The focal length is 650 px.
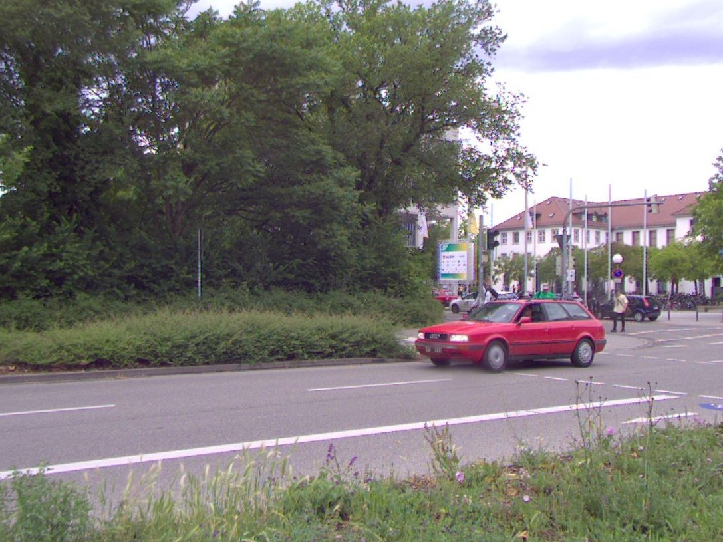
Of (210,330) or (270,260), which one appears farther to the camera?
(270,260)

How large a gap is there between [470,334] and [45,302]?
1148cm

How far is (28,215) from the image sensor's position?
18.9 metres

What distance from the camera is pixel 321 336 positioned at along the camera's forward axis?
1420 centimetres

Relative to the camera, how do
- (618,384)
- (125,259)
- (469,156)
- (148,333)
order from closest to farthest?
(618,384) < (148,333) < (125,259) < (469,156)

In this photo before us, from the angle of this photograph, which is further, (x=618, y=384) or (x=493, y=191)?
(x=493, y=191)

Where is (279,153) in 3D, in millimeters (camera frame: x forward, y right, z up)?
(25249, -3208, 4361)

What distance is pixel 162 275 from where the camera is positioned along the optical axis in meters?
20.0

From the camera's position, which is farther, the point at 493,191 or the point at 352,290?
the point at 493,191

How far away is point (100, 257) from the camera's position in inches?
741

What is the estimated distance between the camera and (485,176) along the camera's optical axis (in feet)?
116

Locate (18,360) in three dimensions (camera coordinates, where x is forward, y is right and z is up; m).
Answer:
(11.01, -6.06, -1.52)

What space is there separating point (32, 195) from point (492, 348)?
14.4 metres

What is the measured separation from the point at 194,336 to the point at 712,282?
272ft

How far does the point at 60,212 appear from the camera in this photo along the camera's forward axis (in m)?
19.8

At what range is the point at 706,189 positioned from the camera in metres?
44.7

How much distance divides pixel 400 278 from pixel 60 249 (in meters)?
12.9

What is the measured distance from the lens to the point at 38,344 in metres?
11.0

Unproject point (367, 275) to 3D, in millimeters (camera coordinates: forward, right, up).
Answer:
(25632, 185, -174)

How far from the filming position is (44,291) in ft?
58.6

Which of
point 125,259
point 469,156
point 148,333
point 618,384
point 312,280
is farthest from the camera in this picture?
point 469,156

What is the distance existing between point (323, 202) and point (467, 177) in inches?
479

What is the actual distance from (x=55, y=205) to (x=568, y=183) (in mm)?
41700
